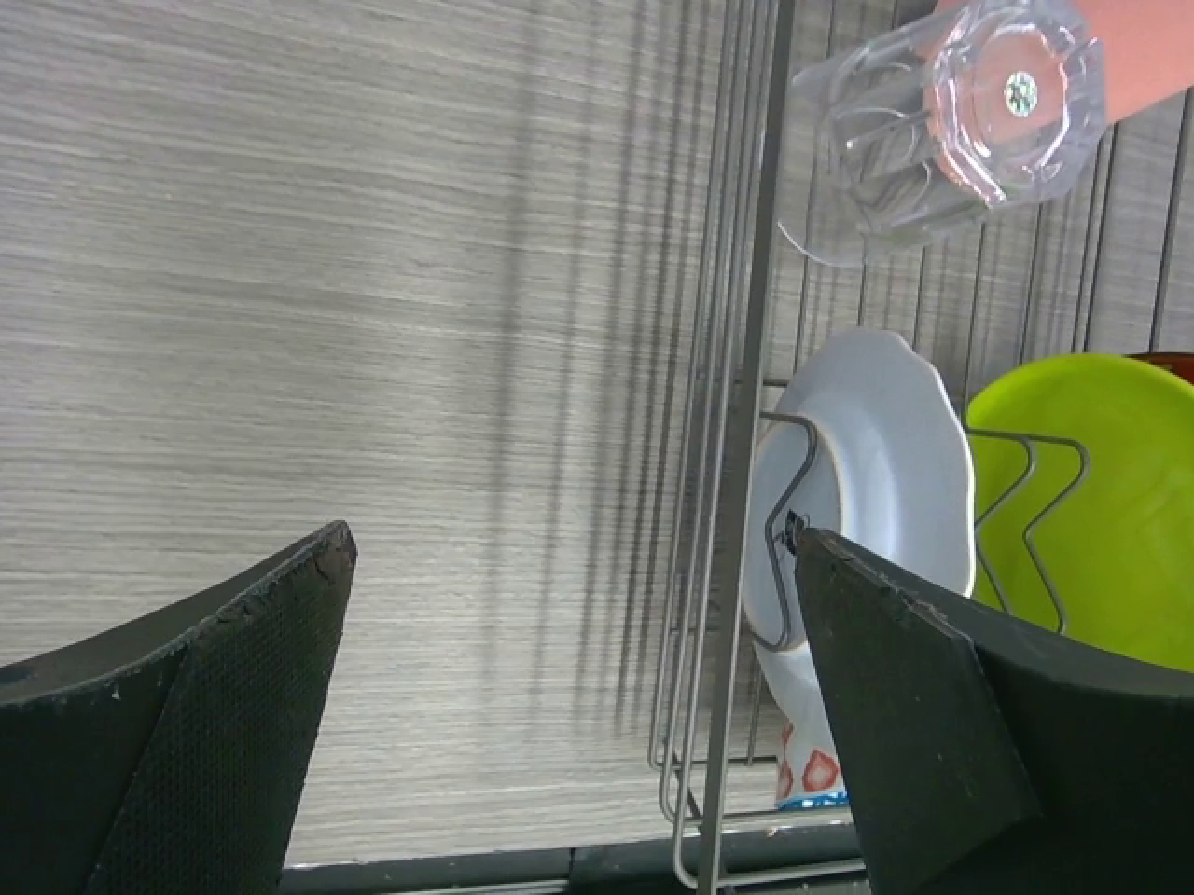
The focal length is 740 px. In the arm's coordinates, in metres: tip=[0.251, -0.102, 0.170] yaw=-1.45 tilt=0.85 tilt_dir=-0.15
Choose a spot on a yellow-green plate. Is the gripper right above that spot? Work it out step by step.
Yellow-green plate: pixel (1116, 545)
Where the gripper would land: (475, 474)
Offset right in the image ≈ 0.225 m
Offset up in the image ≈ -0.025 m
Image right, in the arm's axes = (cos(yaw), sin(yaw)) = (cos(-1.45), sin(-1.45)) = (0.121, -0.993)
Image up, in the arm's axes = (-sin(yaw), cos(yaw)) = (0.993, 0.121)
Move = offset right · image right + offset up · image up = 0.225 · (0.121, -0.993) + (-0.025) · (0.993, 0.121) = (0.002, -0.226) m
Target = tip + move = (0.251, -0.102) + (0.002, -0.226) = (0.253, -0.328) m
Distance to move = √(0.002² + (-0.226)²) = 0.226 m
Lined up (within 0.02 m)? 0.226 ≥ 0.02, so no
